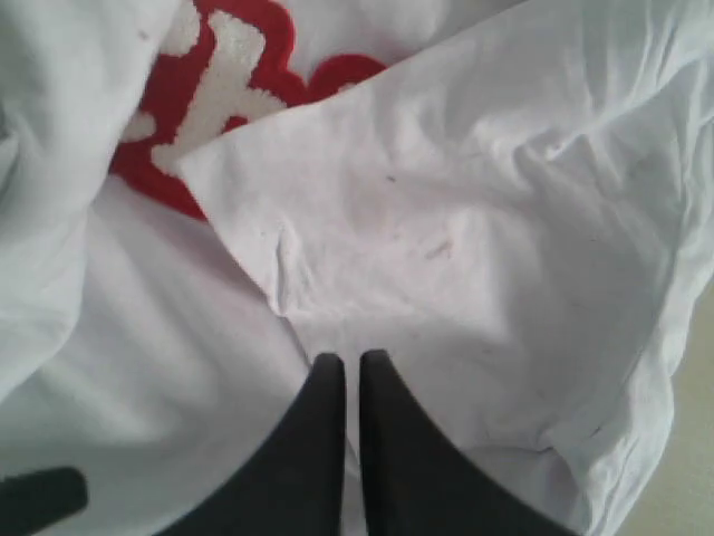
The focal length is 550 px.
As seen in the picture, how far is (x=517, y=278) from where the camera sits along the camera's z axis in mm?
238

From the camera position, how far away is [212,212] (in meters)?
0.210

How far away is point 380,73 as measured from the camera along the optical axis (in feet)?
0.727

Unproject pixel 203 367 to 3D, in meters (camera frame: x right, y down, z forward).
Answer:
(-0.061, 0.050, 0.223)

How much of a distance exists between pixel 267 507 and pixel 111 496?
19.0cm

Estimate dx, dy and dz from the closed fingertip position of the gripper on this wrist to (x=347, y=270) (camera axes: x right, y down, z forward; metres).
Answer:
(-0.003, -0.021, 0.102)

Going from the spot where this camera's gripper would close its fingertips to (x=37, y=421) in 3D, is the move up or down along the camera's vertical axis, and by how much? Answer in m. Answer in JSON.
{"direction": "down", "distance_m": 0.037}

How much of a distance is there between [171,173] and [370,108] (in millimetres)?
84

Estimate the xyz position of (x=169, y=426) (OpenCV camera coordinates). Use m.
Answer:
(-0.075, 0.073, 0.223)

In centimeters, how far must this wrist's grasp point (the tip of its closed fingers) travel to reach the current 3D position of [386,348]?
11.4

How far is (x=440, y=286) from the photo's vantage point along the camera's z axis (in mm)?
230

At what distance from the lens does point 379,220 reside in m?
0.227

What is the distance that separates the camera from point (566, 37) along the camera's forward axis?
220 millimetres

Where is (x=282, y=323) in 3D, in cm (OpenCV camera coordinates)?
(-3.0, 3.3, 22.7)

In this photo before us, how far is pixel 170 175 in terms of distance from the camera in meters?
0.219

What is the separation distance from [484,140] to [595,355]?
0.107m

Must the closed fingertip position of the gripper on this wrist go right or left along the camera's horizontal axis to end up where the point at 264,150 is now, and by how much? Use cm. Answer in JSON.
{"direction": "left", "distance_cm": 3.5}

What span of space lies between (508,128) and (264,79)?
100 mm

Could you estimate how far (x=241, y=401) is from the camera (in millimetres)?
225

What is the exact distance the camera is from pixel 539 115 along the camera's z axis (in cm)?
22.4

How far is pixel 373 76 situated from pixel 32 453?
20.1 centimetres
